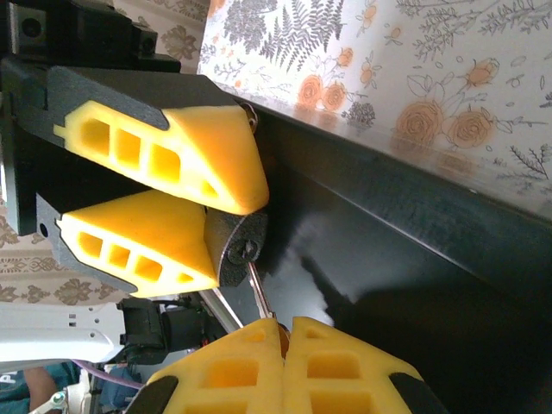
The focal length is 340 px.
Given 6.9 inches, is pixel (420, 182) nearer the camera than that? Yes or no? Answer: Yes.
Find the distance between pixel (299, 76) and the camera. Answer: 15.5 inches.
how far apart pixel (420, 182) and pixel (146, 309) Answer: 19.4 inches.
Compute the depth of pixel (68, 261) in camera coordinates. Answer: 5.1 inches.
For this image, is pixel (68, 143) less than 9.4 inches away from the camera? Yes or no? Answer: Yes.
